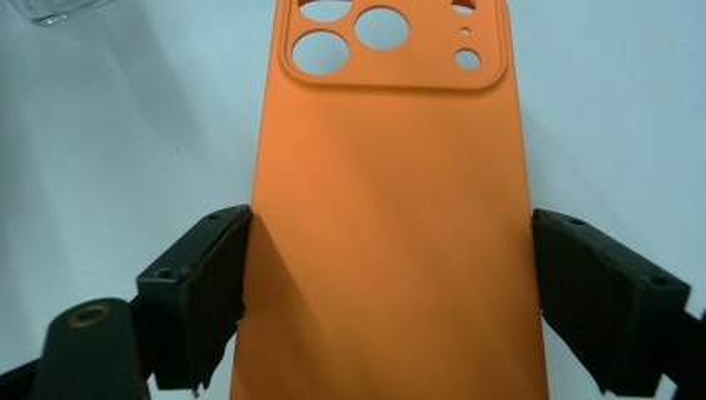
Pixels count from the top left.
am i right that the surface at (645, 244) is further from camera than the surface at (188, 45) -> No.
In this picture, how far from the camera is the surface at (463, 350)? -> 76 mm.
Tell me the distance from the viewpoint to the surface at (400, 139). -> 89 mm.
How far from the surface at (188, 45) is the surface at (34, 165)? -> 90 mm.
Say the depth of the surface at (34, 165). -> 163 mm.
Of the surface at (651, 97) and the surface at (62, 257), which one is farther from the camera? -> The surface at (651, 97).
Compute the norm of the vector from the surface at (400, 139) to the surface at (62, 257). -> 151 mm.
